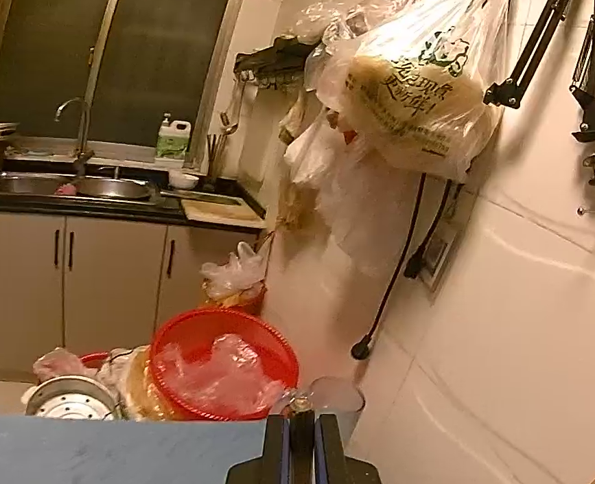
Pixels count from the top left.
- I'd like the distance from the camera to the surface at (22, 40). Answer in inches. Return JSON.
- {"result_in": 59.2}
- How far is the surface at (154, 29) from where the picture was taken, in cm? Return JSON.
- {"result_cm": 174.0}
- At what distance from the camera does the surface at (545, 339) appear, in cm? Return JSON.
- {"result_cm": 45.1}
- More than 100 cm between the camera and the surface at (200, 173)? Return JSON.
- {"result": true}
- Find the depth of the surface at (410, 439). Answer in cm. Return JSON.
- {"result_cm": 64.5}
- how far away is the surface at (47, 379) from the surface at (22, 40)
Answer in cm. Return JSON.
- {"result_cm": 162.9}
